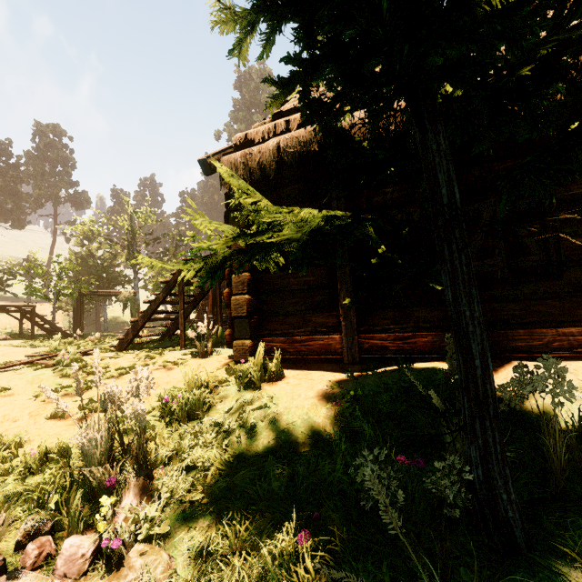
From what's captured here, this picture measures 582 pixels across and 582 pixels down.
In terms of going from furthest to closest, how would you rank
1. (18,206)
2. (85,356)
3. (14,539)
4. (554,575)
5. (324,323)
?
1. (18,206)
2. (85,356)
3. (324,323)
4. (14,539)
5. (554,575)

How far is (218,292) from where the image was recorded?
867cm

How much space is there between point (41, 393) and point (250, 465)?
4.38 metres

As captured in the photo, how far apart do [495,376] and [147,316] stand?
759 centimetres

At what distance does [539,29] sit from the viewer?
2.15m

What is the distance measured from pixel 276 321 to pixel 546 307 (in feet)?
11.9

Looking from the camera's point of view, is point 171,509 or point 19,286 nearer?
point 171,509

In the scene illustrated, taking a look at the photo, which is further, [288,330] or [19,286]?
[19,286]

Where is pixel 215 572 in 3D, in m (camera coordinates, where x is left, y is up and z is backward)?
(0.47, -1.78, -1.84)

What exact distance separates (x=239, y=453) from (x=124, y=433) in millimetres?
1664

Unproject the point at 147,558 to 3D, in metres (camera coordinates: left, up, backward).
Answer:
(0.91, -1.70, -1.84)

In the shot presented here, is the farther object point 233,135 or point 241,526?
point 233,135

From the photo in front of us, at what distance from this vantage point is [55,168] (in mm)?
47531

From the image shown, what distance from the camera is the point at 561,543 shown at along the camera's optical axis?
1.62 meters

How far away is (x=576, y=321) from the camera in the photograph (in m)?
3.45

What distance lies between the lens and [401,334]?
417 centimetres

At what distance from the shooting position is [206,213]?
67562 millimetres

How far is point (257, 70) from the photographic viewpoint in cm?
6109

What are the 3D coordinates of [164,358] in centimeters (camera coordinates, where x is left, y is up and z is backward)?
(263, -141, -604)

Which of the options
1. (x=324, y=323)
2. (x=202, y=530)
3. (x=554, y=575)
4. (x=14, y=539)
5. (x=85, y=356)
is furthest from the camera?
(x=85, y=356)

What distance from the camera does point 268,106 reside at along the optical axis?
1491 millimetres

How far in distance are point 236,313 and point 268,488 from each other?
9.22 ft

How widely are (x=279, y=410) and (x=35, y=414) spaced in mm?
3665
